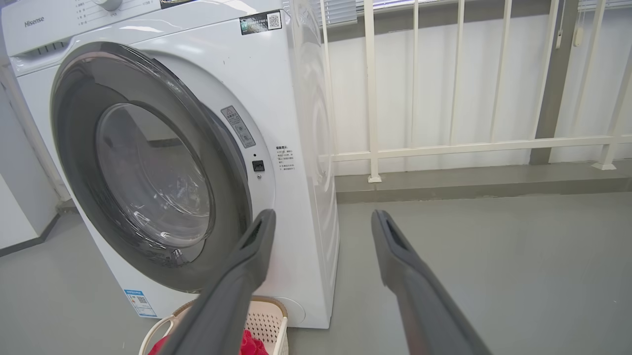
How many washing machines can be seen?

There is one washing machine in view.

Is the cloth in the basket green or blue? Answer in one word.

Red

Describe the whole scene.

A white front-loading washing machine stands on a smooth grey floor, with a pale basket holding something red in front of it. Behind it, a white railing runs along a low raised ledge by a white wall. Two dark gripper fingers reach in from the bottom of the view.

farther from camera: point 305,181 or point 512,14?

Point 512,14

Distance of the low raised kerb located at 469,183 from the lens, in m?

1.26 m

